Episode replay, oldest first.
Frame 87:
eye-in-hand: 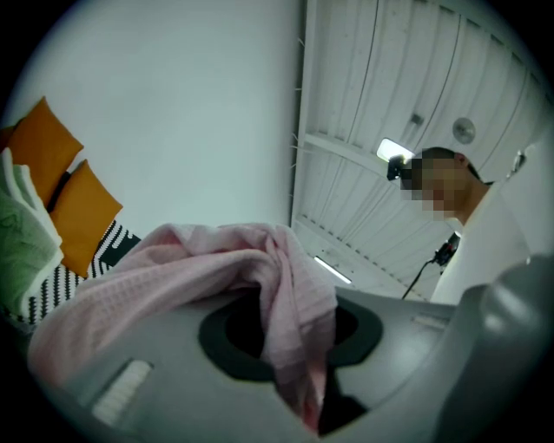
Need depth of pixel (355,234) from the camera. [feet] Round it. 8 feet
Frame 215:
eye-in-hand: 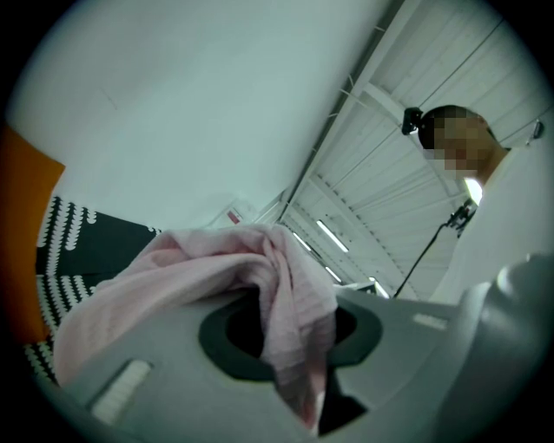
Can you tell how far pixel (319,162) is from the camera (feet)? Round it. 8 feet
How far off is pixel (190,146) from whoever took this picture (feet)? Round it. 2 feet
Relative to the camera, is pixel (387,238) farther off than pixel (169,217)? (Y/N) Y
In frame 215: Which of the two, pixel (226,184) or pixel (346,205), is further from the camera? pixel (346,205)
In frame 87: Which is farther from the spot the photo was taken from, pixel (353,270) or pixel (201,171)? pixel (353,270)
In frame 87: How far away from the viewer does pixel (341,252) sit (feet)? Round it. 9 feet
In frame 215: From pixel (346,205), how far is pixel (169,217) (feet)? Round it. 10 feet
